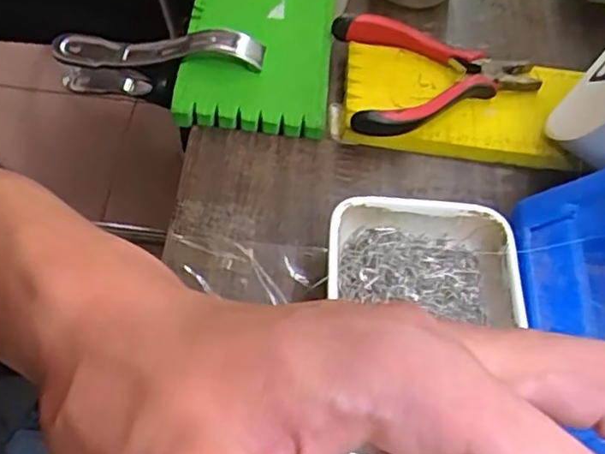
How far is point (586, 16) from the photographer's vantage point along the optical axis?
40.3cm

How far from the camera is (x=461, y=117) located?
0.33 m

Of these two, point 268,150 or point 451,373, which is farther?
point 268,150

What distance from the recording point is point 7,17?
2.335 feet

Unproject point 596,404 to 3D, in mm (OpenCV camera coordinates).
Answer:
(58, 35, 121)

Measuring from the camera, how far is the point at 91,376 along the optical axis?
12.7 cm

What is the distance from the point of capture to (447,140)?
1.068 feet

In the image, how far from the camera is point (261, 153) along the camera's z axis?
32.2cm

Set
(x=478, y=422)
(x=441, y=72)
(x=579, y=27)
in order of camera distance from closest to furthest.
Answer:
(x=478, y=422)
(x=441, y=72)
(x=579, y=27)

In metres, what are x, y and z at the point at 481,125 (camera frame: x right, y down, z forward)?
(0.096, -0.054, 0.332)

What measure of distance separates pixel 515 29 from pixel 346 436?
1.139ft

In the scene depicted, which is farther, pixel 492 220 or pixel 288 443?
pixel 492 220

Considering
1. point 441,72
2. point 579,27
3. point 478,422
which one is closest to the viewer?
point 478,422

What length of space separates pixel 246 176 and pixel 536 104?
0.16 metres

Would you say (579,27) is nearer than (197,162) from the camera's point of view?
No

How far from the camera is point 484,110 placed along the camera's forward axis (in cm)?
33.7

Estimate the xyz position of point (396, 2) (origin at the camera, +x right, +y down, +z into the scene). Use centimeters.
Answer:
(6.0, -14.2, 39.5)

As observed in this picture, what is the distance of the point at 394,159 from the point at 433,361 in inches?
9.00

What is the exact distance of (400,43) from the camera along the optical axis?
1.164 ft

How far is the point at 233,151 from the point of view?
0.32 metres

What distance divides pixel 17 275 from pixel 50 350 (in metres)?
0.02

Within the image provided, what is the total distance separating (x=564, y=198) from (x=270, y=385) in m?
0.20

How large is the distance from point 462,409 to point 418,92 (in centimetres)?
25.0
